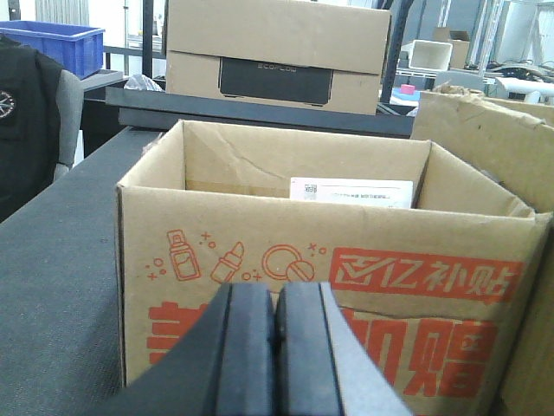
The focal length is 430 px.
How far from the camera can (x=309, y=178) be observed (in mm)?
355

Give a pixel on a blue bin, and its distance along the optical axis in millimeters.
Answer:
(56,44), 1313 millimeters

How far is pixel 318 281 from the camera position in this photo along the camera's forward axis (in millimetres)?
235

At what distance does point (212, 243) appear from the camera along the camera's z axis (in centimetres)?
21.7

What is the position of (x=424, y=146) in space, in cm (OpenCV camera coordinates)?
(13.8, -3.8, 37.7)

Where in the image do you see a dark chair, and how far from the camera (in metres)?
(30, 121), 1.011 metres

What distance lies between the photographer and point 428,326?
23.5 centimetres

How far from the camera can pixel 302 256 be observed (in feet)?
0.730

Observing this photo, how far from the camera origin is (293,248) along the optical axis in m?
0.222

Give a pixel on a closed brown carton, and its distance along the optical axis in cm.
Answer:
(277, 56), 94.9 cm

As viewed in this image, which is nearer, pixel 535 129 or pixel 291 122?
pixel 535 129

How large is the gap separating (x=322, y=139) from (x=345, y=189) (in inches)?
1.95

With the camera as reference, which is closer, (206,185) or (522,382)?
(522,382)

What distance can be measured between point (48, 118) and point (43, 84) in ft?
0.260

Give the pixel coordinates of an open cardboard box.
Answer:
(320,277)

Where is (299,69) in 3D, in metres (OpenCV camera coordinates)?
(0.075, -0.272, 0.977)

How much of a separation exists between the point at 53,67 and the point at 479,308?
42.78 inches

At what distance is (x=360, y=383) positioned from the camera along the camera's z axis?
0.070 m

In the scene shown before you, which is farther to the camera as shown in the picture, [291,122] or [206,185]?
[291,122]

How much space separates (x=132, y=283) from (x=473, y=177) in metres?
0.235

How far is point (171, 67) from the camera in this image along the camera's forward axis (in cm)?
96.3
